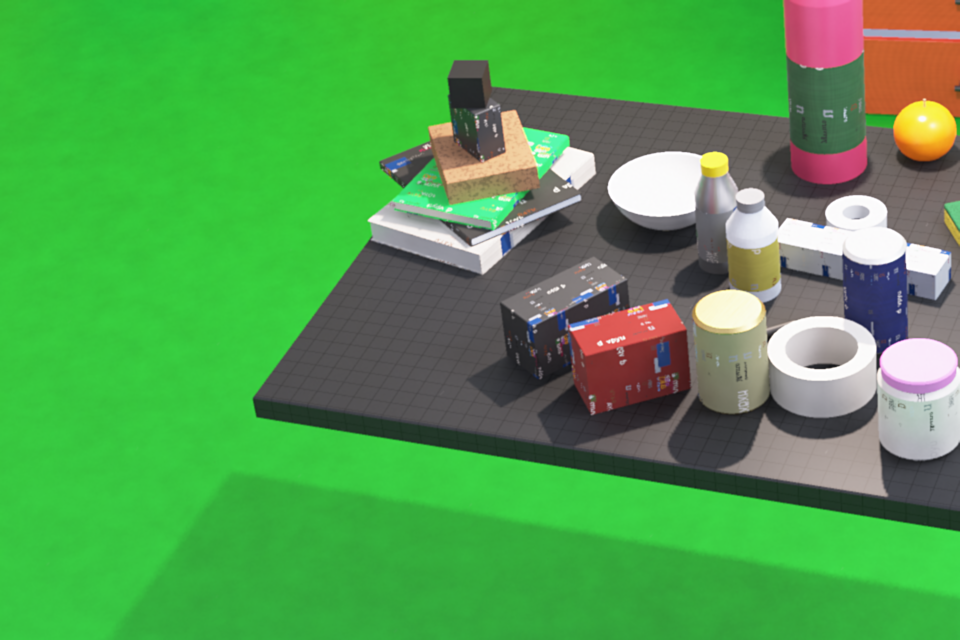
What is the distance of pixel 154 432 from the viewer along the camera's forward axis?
4026 millimetres

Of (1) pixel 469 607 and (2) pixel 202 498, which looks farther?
(2) pixel 202 498

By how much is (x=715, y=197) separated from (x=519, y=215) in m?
0.248

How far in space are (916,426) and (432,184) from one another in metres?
0.715

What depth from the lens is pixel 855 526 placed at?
365.2 cm

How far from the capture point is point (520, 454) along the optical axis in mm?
2625

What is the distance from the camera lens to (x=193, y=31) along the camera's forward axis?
5.114 meters

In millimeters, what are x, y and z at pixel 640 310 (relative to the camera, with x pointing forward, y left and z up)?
(2642, -167, 10)

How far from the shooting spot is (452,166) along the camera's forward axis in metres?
2.908

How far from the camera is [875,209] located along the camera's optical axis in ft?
9.354

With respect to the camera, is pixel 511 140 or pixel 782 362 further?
pixel 511 140

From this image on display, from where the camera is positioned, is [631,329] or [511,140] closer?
[631,329]

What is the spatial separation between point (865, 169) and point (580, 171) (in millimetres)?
333

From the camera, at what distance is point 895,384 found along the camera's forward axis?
97.18 inches

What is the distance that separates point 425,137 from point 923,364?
2.292 metres

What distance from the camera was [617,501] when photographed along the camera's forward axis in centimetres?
375.8

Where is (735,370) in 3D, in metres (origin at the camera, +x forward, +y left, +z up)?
(2.569, -0.259, -0.051)
